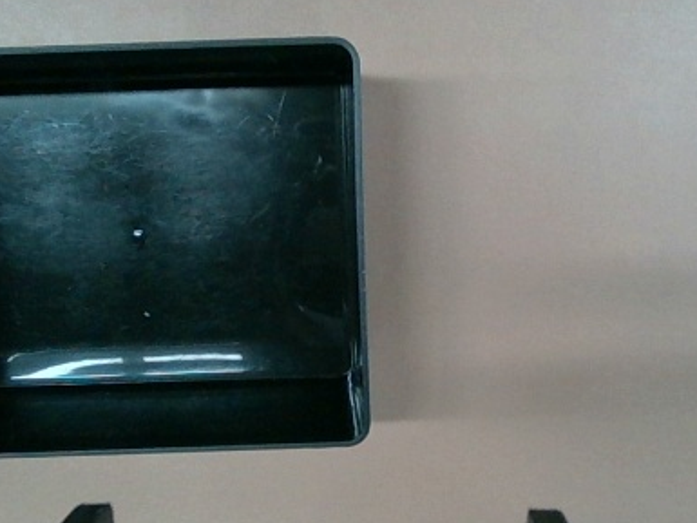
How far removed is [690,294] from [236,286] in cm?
33.9

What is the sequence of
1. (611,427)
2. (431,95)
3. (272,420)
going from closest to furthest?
(272,420)
(431,95)
(611,427)

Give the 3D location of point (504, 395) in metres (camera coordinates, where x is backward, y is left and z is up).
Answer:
(-0.530, -0.119, -0.102)

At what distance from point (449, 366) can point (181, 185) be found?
0.780 ft

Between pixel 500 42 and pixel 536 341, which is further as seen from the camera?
pixel 536 341

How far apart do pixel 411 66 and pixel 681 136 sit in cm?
20.1

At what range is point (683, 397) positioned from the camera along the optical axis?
0.528 metres

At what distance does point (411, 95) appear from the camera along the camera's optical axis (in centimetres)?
49.3

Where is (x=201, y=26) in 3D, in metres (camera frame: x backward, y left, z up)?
(-0.487, 0.100, 0.162)

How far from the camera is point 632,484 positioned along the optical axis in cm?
54.0

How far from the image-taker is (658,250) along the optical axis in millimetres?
509

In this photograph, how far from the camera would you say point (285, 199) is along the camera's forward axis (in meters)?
0.506

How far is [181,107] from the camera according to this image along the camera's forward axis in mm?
495

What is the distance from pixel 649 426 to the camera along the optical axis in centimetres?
53.2

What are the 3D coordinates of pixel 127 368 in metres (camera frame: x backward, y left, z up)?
(-0.532, 0.166, -0.080)

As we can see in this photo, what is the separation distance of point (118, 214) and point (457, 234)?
0.804 feet

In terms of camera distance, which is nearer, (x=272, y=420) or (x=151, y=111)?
(x=272, y=420)

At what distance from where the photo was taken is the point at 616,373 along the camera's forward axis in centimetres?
52.5

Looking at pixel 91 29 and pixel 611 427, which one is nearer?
pixel 91 29

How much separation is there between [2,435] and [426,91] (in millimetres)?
364

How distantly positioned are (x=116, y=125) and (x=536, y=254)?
1.031ft

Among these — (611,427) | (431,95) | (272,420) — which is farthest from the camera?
(611,427)

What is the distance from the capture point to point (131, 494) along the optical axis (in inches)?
21.68
